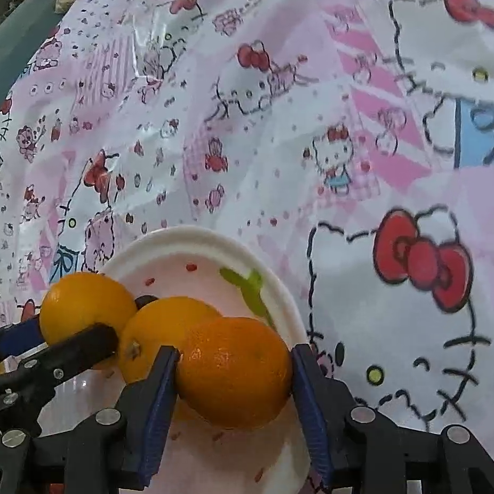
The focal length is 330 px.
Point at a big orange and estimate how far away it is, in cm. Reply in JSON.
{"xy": [233, 374], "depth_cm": 9.7}
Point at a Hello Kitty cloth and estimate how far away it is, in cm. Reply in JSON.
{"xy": [425, 114], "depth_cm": 12.3}
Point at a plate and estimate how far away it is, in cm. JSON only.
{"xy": [221, 488], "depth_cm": 14.8}
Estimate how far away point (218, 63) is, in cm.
20.6
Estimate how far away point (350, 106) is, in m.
0.150
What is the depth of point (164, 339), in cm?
13.7
